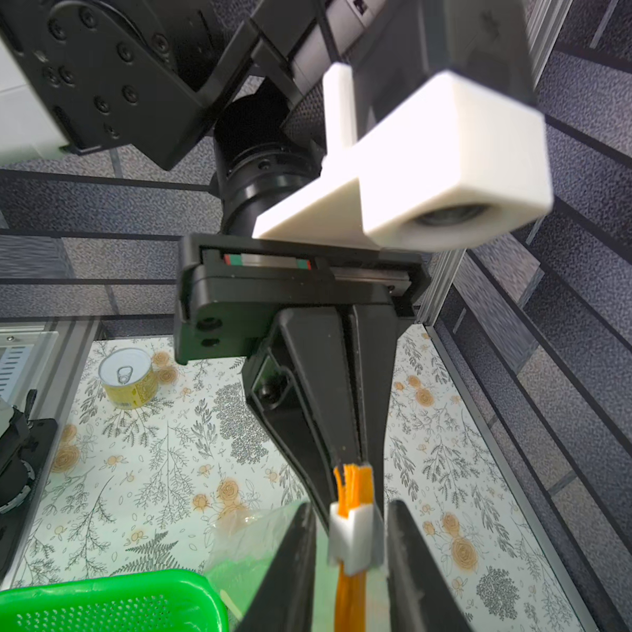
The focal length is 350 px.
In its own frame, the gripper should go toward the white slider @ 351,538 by 0.1cm to the right and 0.9cm down.
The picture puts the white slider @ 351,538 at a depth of 10.1cm.
